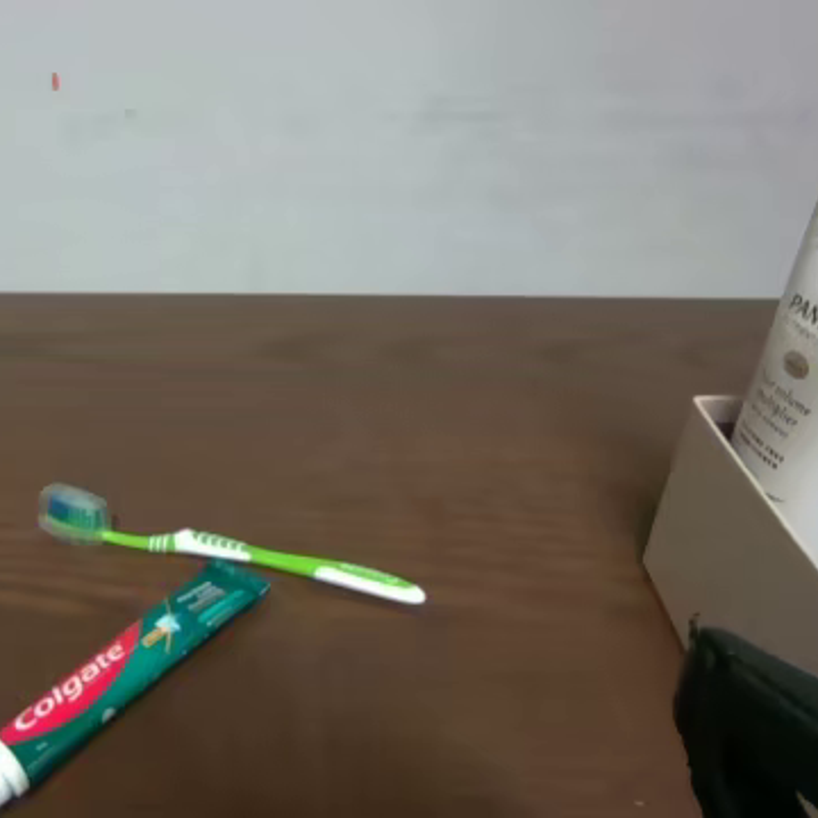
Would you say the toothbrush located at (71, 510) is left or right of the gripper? Left
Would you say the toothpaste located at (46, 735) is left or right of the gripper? Left
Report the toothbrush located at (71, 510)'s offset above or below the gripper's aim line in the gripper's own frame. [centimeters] Down 12.8 centimeters
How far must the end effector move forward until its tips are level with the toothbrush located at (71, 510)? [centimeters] 22.8 centimeters
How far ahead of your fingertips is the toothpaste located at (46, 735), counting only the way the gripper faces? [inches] 4.2 inches
